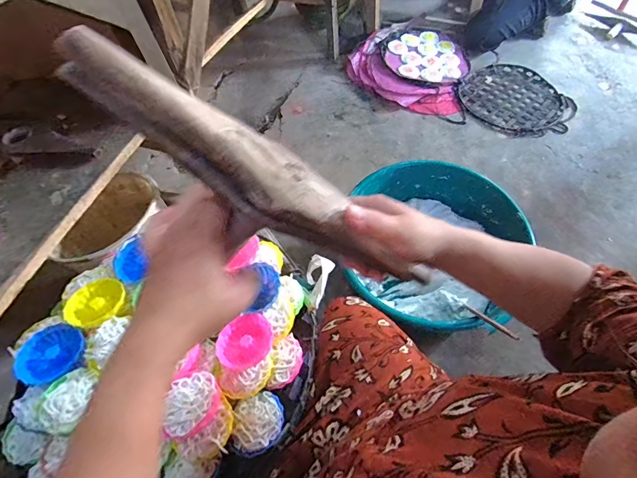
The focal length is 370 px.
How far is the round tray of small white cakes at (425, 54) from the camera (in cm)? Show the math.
Edge pixels: (381, 55), (466, 59)
Actual size ~ 34.4 cm
Size in the image = sqrt((466 - 381)**2 + (59 - 55)**2) = 85 px
Depth = focal length * actual size / size in the image = 370 * 34.4 / 85 = 149.7 cm
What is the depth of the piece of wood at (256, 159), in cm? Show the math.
Edge pixels: (54, 47), (425, 282)
Actual size ~ 33.5 cm
Size in the image = sqrt((425 - 54)**2 + (282 - 47)**2) = 439 px
Depth = focal length * actual size / size in the image = 370 * 33.5 / 439 = 28.2 cm
